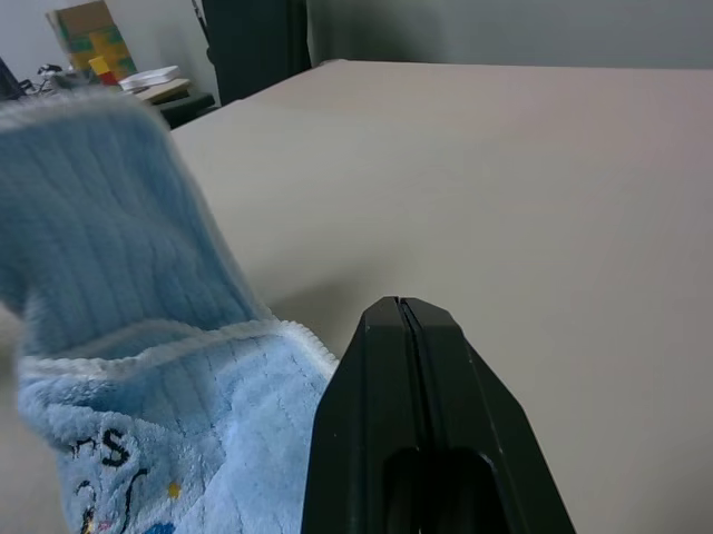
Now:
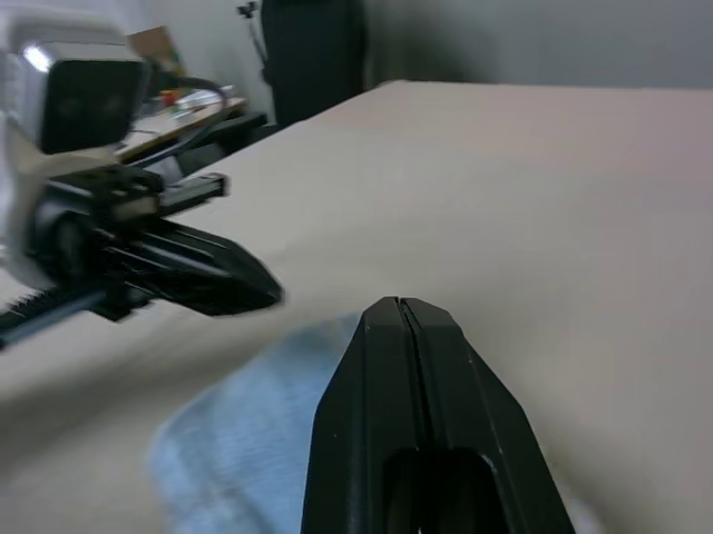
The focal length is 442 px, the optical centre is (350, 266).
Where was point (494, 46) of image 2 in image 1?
[437, 27]
